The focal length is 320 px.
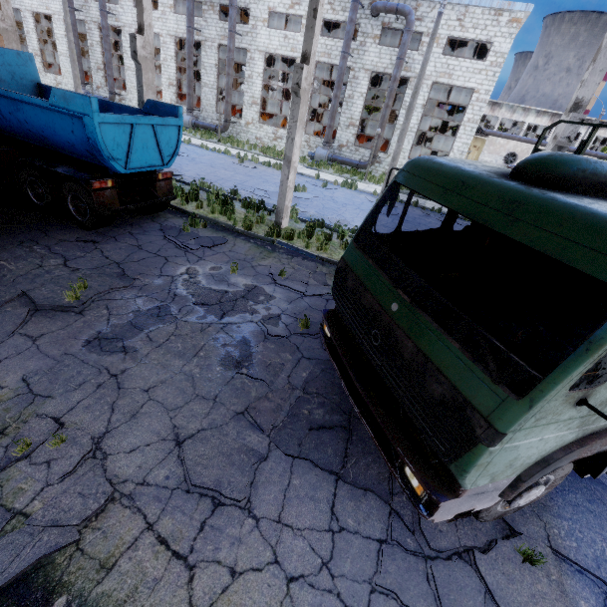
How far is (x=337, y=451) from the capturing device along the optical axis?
435cm

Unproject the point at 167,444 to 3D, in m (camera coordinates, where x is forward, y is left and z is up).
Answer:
(4.07, 1.74, -1.80)

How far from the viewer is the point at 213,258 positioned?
863cm

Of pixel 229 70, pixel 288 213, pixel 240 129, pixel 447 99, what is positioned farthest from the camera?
pixel 447 99

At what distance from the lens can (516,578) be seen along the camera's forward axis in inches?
138

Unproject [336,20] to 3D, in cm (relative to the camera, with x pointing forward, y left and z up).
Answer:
(2317, -237, 2062)

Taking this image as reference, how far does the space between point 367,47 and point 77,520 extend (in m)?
29.6

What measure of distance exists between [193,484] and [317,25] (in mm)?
11139

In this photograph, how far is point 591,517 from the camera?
14.0 ft

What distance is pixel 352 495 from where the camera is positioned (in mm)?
3970

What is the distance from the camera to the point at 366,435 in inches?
186

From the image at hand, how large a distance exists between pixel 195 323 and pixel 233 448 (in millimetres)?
2780

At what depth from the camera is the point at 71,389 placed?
4.47 metres

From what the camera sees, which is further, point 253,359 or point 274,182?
point 274,182

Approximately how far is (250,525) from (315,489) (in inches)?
34.1

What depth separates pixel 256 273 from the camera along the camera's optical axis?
837cm

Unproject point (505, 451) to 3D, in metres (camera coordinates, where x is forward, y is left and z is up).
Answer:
(2.49, -1.56, -1.14)

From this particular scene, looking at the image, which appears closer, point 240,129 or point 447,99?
point 240,129

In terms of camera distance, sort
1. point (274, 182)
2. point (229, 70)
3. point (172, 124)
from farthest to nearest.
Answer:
point (229, 70) → point (274, 182) → point (172, 124)

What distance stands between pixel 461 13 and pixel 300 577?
96.4 feet

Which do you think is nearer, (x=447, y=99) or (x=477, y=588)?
(x=477, y=588)

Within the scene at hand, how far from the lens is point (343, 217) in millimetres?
14317

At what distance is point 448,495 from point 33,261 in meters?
8.68
